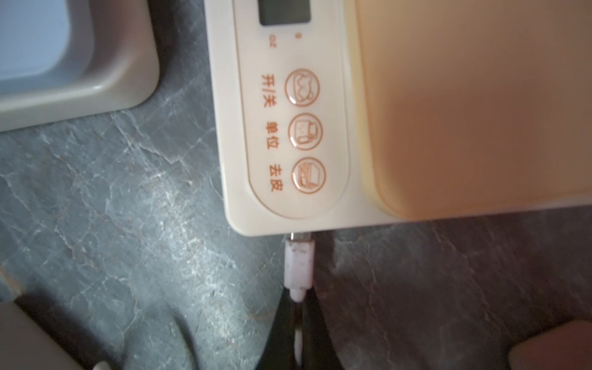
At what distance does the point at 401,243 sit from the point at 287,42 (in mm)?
93

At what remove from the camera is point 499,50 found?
6.0 centimetres

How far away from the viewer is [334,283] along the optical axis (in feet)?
0.322

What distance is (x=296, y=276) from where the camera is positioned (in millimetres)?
83

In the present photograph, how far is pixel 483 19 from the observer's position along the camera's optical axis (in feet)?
0.196

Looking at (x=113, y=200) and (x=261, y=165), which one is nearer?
(x=261, y=165)

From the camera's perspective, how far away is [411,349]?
0.100m

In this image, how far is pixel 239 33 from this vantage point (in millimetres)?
73

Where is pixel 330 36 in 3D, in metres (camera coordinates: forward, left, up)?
(0.072, -0.013, 0.047)

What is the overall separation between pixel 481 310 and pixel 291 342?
98 mm

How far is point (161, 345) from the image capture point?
0.327 feet

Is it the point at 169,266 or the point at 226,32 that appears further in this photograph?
the point at 169,266

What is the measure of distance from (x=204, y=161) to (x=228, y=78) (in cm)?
3.7

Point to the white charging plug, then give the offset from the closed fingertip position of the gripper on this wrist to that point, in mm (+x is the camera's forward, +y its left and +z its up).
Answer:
(298, 265), offset (-13, -2, 19)

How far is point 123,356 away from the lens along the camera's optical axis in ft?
0.327

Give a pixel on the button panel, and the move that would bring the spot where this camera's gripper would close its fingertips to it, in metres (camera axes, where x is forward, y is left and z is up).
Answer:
[275,134], offset (-0.021, 0.007, 0.066)

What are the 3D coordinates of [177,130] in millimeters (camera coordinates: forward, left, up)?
(94, 52, 21)
